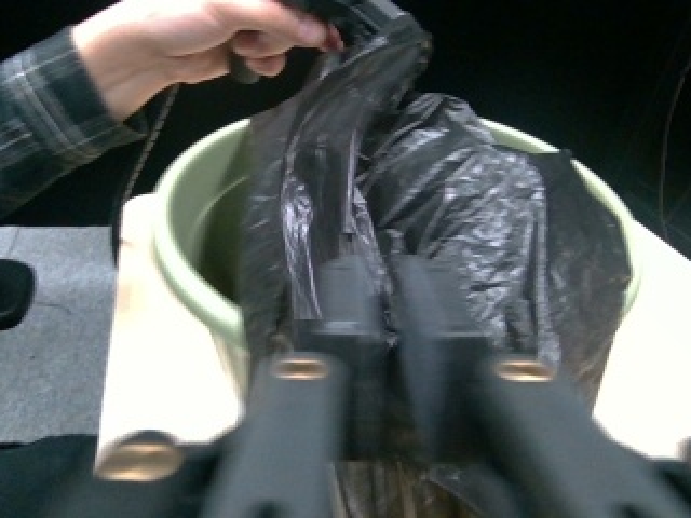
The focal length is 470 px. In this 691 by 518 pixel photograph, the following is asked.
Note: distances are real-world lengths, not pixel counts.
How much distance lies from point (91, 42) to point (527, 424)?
34.5 centimetres

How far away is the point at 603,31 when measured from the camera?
4.324ft

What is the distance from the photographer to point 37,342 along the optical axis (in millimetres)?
1225

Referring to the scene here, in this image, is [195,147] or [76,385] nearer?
[195,147]

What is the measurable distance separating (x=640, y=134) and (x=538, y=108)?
0.342 meters

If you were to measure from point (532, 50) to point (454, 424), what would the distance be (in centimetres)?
146.5

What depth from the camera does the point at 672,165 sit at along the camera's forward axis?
58.72 inches

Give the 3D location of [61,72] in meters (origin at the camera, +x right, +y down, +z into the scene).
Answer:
(-0.186, -0.122, 0.301)

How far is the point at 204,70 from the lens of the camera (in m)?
0.327

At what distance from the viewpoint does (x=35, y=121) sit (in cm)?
30.9

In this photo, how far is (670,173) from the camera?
1504 mm

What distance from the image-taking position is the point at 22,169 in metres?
0.326

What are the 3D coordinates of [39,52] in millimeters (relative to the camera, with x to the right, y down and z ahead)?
(-201, -136, 302)

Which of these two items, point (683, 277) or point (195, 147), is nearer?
point (195, 147)

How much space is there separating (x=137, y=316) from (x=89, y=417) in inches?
33.18

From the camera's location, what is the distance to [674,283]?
1.602ft

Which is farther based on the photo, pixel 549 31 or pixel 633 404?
pixel 549 31

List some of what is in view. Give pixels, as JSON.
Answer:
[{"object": "bin", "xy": [182, 249]}]
